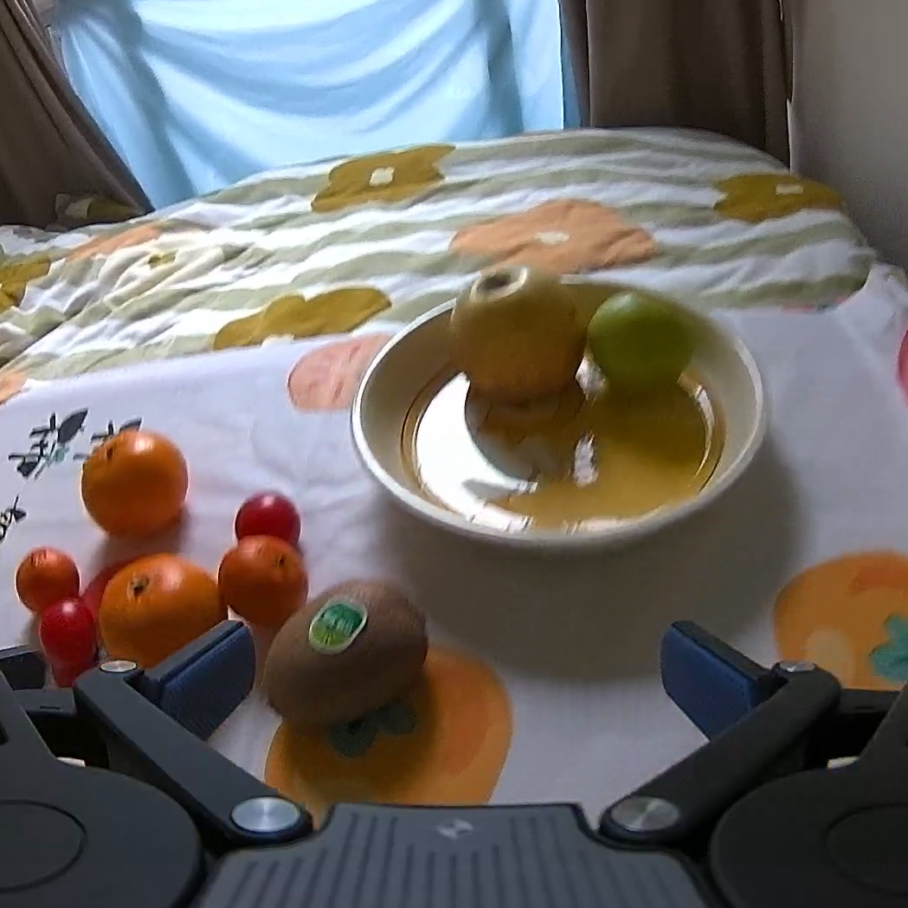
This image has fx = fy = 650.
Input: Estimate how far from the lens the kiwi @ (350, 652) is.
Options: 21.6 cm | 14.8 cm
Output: 21.6 cm
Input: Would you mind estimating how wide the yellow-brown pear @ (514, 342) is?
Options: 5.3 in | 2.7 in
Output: 2.7 in
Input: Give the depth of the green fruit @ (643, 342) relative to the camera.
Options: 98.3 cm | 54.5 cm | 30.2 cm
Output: 30.2 cm
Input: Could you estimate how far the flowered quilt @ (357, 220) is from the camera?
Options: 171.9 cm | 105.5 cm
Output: 105.5 cm
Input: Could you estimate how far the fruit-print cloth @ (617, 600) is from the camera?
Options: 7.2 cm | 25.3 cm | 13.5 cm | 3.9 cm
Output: 25.3 cm
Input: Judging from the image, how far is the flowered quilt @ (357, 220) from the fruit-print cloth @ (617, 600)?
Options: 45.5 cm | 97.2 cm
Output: 97.2 cm
